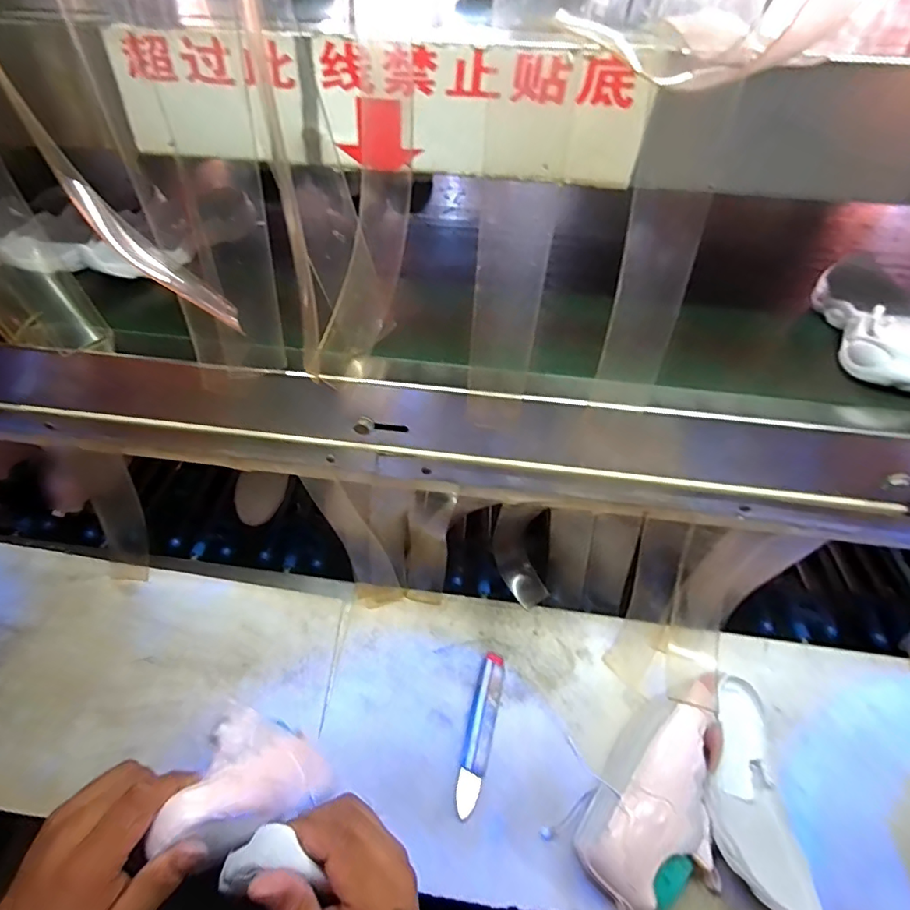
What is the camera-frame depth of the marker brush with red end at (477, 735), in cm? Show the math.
Opposite edges: (495, 653), (462, 821)
Physical size across the view ≈ 18.3 cm
Size in the image = sqrt((495 - 462)^2 + (821 - 653)^2) = 171 px
Focal length ≈ 520 px
Distance = focal length * physical size / size in the image = 520 * 18.3 / 171 = 55.6 cm
